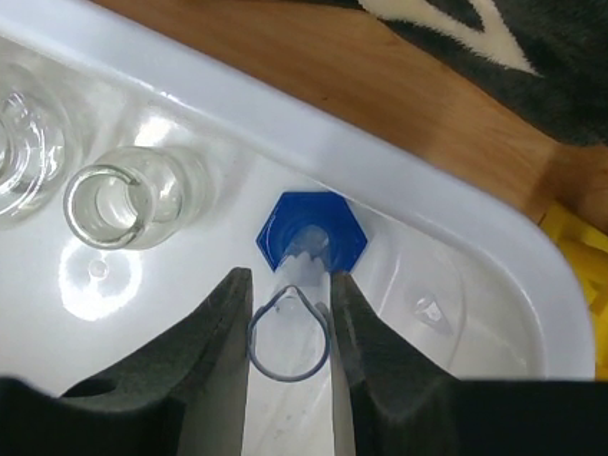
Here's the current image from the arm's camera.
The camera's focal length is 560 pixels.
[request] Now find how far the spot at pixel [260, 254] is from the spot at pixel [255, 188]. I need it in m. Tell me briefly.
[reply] 0.036 m
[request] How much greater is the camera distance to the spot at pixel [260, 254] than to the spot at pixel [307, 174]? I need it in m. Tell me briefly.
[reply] By about 0.182 m.
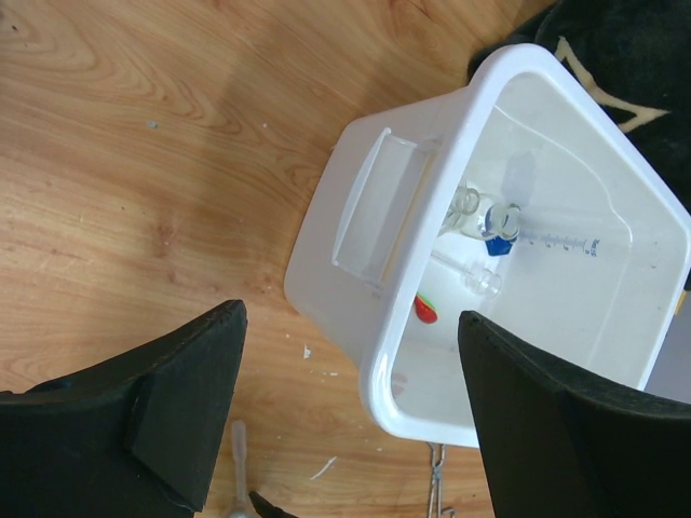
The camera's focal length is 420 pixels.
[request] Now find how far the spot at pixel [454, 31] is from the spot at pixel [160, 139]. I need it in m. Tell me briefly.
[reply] 0.299 m
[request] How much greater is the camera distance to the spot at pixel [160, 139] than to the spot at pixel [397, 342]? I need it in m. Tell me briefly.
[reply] By about 0.083 m.
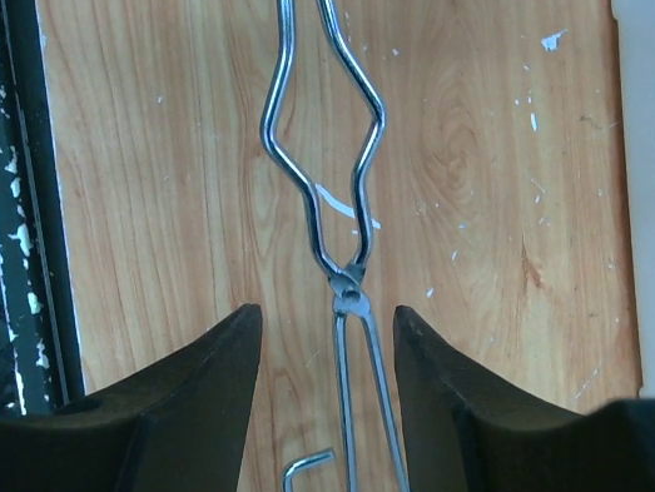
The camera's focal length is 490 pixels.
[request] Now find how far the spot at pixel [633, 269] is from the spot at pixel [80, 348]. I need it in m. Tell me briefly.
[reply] 0.270 m
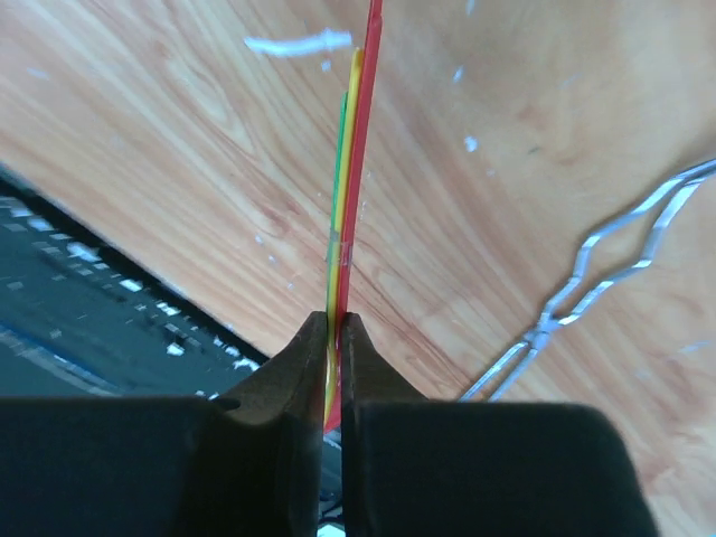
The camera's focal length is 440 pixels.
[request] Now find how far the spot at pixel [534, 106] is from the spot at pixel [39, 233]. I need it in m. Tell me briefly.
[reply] 0.199 m
